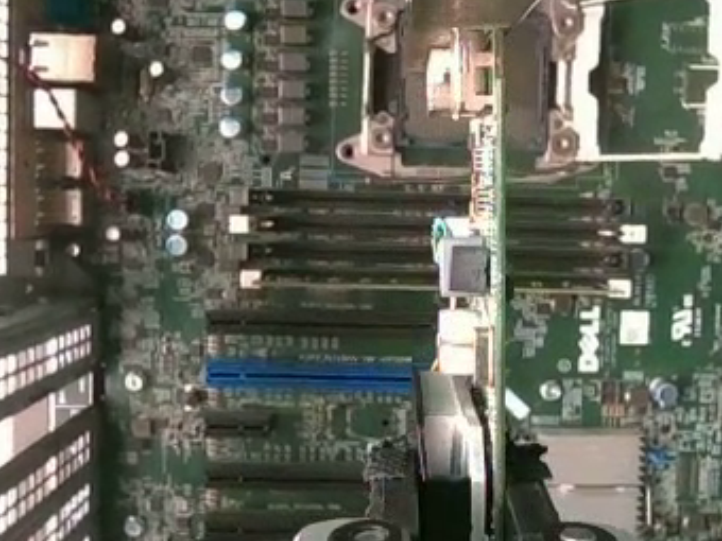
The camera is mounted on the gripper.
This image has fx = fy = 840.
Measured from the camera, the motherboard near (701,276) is 12.8 inches away.
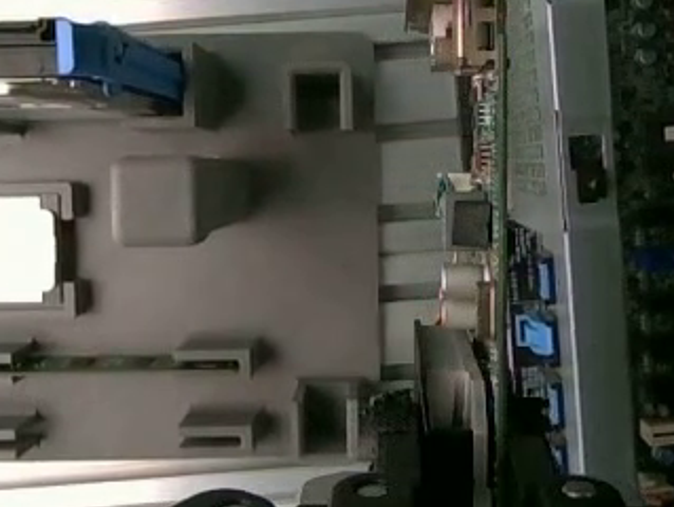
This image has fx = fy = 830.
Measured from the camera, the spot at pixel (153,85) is 13.0 inches away.
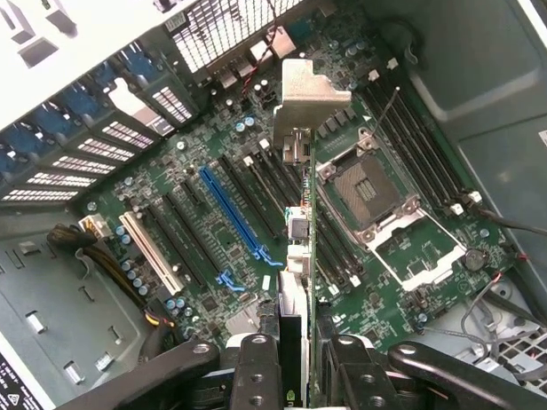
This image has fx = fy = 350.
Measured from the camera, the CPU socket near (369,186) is 12.9 inches away.
